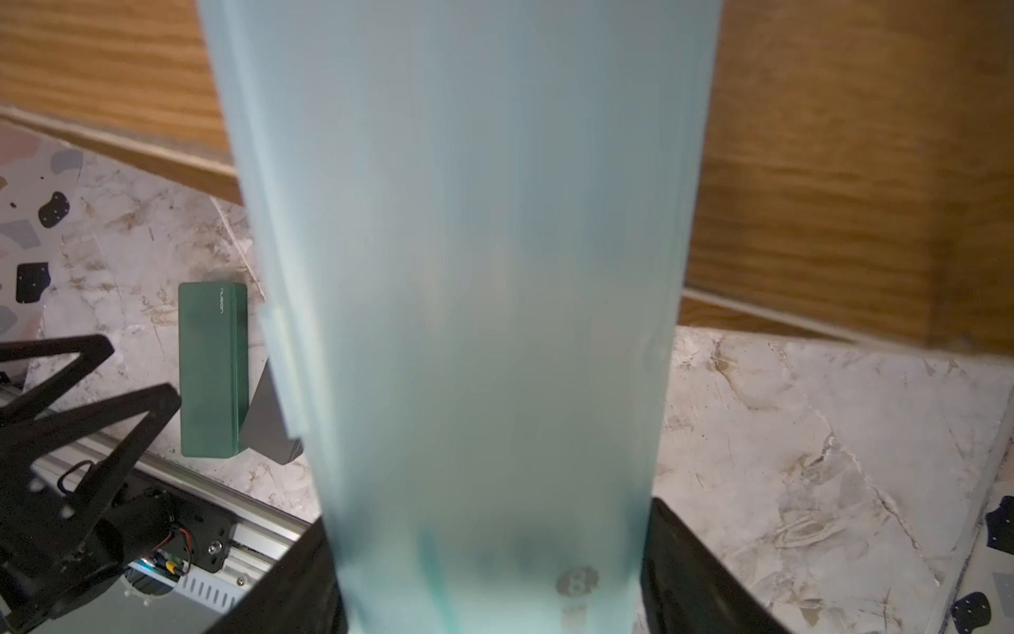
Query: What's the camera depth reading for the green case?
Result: 420 mm
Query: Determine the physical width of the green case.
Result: 78 mm
